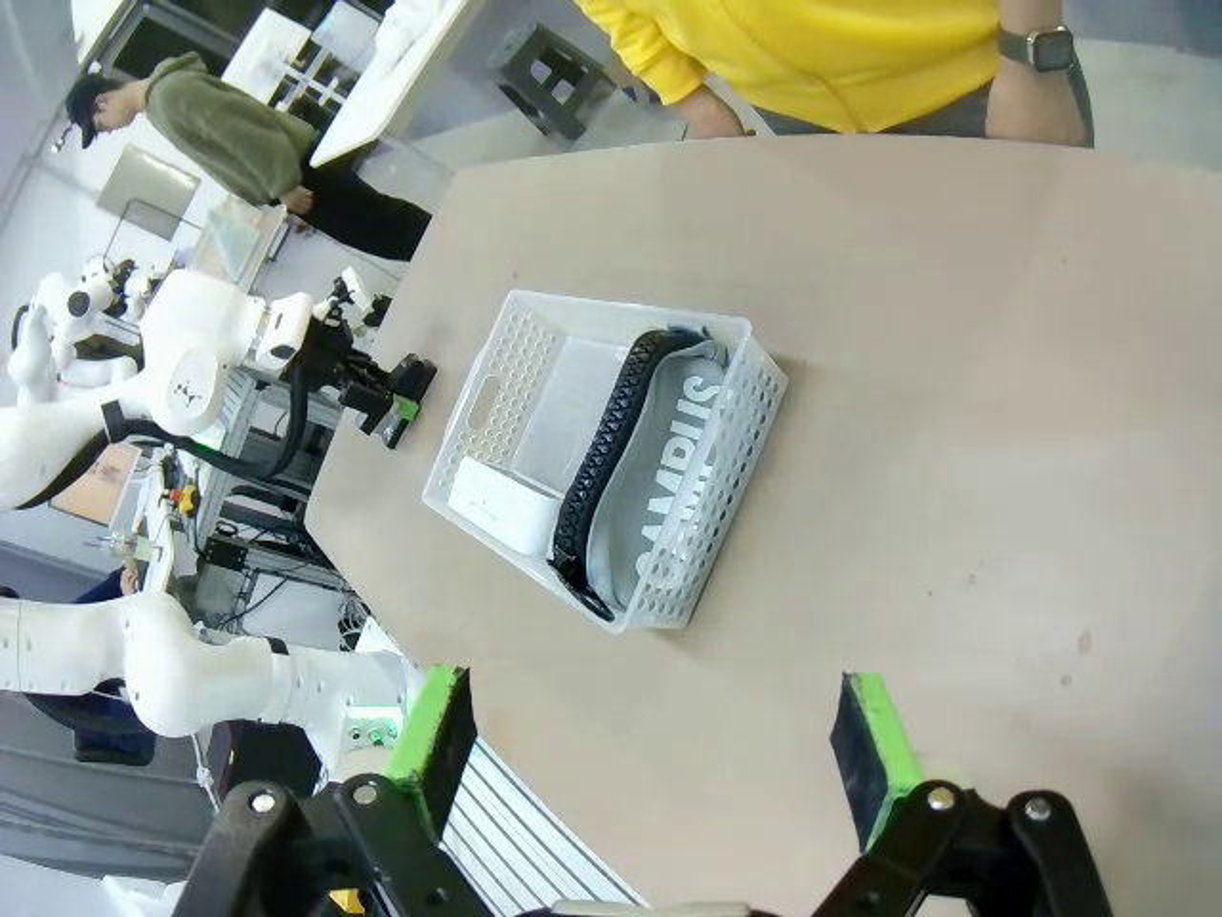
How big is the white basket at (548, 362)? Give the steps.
Actual size ≈ 21.4 cm
Edges: (542, 584), (659, 308)
Size in pixels = √((659 − 542)² + (584 − 308)²) = 300 px
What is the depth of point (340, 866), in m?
0.09
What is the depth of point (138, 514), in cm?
246.7
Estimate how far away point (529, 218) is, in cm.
78.5
